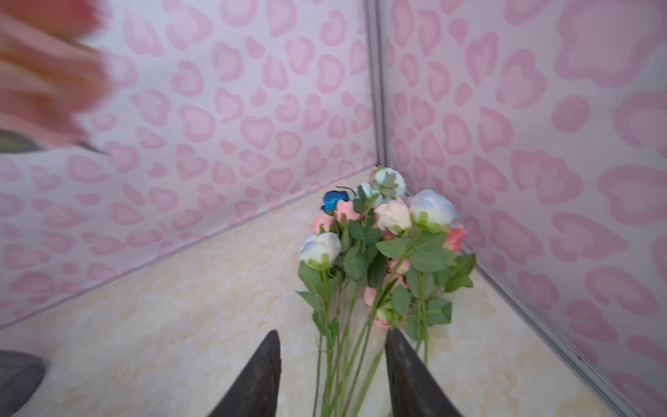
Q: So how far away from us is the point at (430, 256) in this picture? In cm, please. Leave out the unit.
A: 36.5
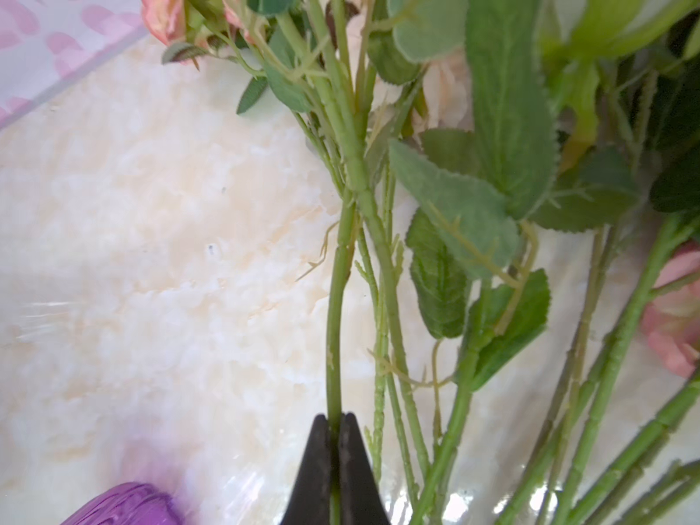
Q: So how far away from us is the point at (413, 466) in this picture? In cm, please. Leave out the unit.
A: 19.2
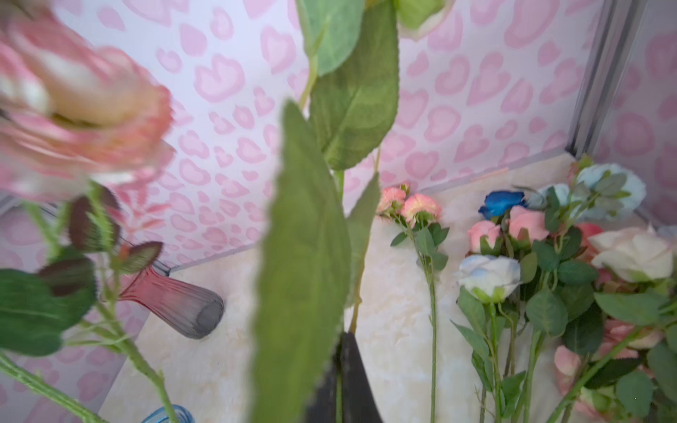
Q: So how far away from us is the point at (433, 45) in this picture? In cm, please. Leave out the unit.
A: 38.1
